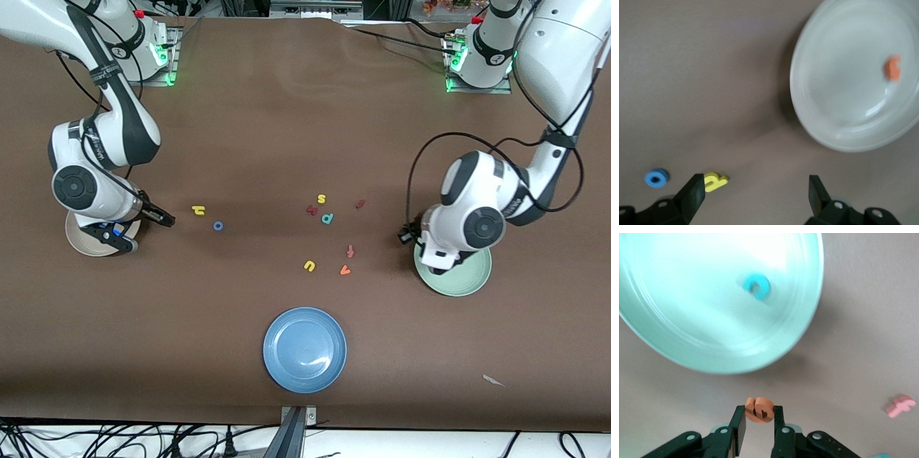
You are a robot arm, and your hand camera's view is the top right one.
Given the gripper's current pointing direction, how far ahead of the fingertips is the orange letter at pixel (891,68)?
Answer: 7.4 cm
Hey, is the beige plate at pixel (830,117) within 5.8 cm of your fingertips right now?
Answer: No
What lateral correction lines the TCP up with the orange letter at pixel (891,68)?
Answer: Right by 16.5 cm
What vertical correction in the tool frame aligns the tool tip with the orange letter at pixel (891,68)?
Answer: Up by 10.9 cm
